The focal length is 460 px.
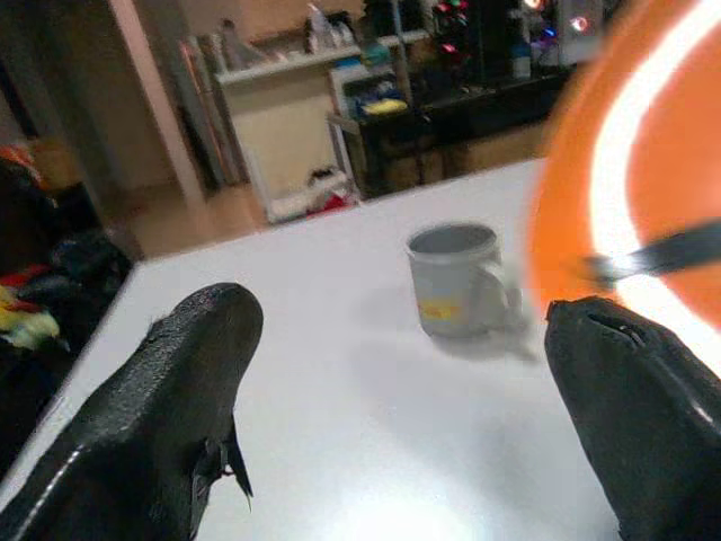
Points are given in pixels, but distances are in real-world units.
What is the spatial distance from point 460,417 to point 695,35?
0.780 ft

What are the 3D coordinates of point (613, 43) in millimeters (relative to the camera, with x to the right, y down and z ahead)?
(110, -103, 205)

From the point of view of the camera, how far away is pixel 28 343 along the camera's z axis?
1.094 meters

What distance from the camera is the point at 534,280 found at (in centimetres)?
21.1

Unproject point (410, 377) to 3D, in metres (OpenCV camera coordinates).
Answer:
(0.034, 0.079, 0.355)

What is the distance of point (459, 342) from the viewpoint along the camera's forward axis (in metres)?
0.378

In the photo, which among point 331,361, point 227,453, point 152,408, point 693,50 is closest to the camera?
point 152,408

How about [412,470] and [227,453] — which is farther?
[412,470]

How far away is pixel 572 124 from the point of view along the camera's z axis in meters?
0.221

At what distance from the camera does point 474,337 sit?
1.243ft

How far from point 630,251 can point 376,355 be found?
23.0 cm

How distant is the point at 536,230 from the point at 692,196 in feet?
0.207

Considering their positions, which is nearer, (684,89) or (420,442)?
(684,89)

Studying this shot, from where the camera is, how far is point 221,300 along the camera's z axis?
8.4cm

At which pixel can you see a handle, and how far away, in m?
[510, 291], 0.373 m

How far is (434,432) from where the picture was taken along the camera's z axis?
298 mm

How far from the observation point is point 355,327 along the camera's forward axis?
0.435 m

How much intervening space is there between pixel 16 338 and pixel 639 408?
1348mm
